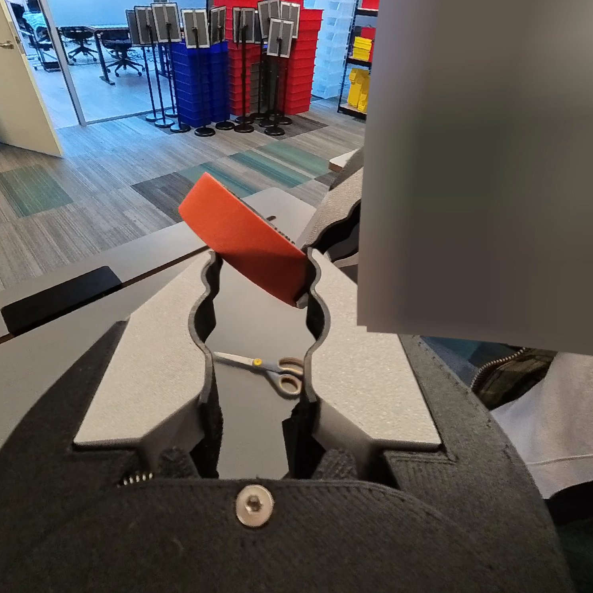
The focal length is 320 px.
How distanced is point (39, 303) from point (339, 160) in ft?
4.04

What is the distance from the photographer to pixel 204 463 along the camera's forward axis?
523 millimetres

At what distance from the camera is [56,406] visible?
0.07m

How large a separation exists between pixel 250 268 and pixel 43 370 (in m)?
0.68

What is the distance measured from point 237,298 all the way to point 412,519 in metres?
0.77

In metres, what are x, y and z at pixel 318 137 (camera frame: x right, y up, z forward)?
(0.241, 1.929, 3.852)

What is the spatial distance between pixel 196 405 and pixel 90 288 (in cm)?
85.9

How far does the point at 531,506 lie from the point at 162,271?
2.914ft

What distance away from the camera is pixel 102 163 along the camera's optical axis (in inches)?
113.40

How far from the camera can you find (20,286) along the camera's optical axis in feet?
2.42

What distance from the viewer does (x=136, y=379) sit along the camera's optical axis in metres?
0.07

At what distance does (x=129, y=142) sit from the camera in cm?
328.1

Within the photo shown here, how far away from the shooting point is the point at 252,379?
2.128 ft

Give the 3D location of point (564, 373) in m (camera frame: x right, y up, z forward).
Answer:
(0.182, -0.053, 0.245)

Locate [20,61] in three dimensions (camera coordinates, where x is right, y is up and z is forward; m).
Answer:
(-2.267, 1.921, 2.308)

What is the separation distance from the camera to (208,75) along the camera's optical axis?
354.5 cm

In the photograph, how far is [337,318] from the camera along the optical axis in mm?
96

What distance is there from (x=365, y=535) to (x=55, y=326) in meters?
0.84
